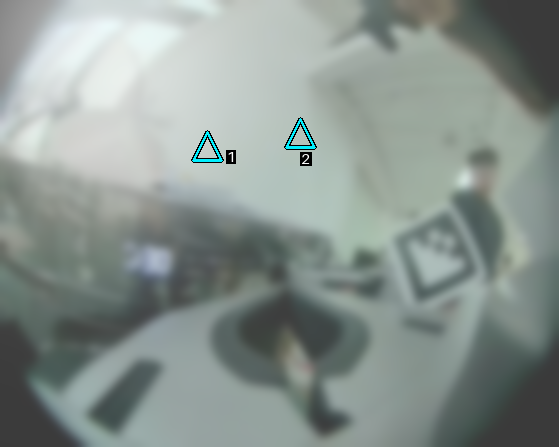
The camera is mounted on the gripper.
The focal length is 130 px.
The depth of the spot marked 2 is 107.4 cm.
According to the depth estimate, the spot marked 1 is 67.4 cm from the camera.
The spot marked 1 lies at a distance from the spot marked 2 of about 82.1 cm.
